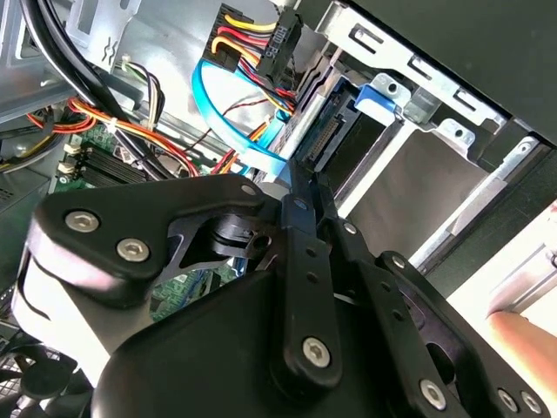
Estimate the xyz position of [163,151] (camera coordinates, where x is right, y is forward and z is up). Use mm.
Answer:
(-97, 292, 47)

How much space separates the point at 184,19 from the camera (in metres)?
0.266

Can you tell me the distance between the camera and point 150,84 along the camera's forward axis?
0.792 feet

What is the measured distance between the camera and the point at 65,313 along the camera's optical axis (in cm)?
7.0

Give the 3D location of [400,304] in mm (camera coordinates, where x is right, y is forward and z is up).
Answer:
(32, 89, -25)

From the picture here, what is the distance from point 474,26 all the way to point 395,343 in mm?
105

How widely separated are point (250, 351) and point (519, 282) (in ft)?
1.383

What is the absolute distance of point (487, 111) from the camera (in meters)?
0.129

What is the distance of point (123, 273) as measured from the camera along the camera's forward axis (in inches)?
2.61

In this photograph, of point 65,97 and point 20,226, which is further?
point 20,226

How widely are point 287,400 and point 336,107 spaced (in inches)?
4.75

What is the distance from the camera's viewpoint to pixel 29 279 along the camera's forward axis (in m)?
0.075

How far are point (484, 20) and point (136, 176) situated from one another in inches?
10.98

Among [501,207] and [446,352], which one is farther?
[501,207]

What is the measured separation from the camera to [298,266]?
3.37 inches

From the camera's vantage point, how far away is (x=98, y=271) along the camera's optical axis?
0.216 ft

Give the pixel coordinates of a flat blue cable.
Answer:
[214,118]

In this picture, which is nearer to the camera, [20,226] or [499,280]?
[20,226]
